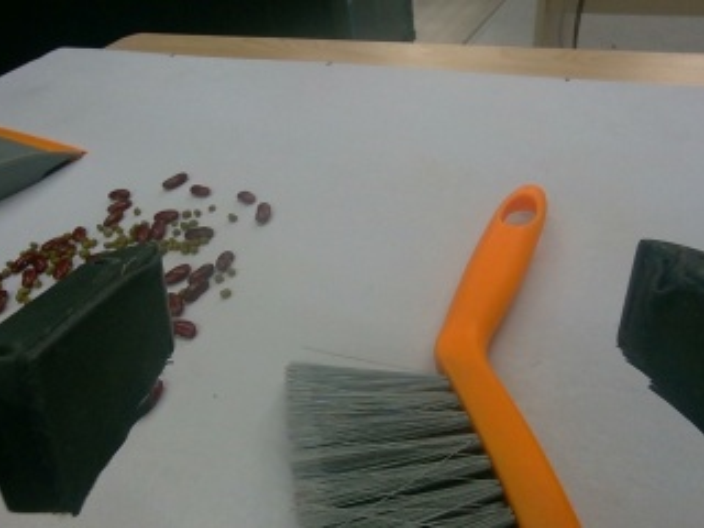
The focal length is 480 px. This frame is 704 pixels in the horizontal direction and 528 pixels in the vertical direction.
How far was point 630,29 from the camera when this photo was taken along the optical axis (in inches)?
48.70

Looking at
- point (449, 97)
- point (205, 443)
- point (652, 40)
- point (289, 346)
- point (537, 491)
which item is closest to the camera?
point (537, 491)

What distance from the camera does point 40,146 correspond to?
0.393 meters

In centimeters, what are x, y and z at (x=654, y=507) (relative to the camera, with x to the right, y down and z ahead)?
(9.2, 7.4, 14.2)

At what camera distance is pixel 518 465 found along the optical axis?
0.471 ft

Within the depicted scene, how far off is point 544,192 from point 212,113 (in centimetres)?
27.3

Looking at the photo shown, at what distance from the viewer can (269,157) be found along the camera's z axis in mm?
330

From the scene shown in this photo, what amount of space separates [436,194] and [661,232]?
11.1cm

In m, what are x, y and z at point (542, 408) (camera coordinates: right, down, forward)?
(0.068, 0.052, 0.170)

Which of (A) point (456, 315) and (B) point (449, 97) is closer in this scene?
(A) point (456, 315)

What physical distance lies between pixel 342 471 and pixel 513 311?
9.8cm

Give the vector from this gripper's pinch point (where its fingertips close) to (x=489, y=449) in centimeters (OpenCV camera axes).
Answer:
(3.3, 5.2, 3.7)

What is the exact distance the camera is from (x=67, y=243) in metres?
0.294

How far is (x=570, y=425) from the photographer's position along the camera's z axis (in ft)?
0.537

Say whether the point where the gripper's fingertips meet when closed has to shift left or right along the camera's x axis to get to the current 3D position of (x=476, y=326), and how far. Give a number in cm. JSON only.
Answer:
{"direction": "right", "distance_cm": 3.7}

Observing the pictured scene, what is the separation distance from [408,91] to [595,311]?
238 mm

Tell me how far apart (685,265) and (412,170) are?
0.223 meters

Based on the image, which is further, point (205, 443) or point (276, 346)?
point (276, 346)

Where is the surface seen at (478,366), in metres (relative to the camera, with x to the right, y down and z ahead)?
(0.045, 0.036, 0.169)

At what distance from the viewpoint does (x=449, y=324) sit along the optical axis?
187 millimetres

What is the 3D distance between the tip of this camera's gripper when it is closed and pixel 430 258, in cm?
12.5

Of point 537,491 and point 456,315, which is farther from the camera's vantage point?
point 456,315

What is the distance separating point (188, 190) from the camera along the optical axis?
0.316 meters

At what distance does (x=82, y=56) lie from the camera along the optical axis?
1.866 feet

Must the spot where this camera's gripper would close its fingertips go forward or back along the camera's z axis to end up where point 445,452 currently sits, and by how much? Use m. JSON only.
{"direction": "forward", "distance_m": 0.041}

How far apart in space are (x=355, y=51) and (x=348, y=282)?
1.130 ft

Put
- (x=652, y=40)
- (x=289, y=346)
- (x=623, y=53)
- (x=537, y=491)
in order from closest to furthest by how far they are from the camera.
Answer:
(x=537, y=491) → (x=289, y=346) → (x=623, y=53) → (x=652, y=40)
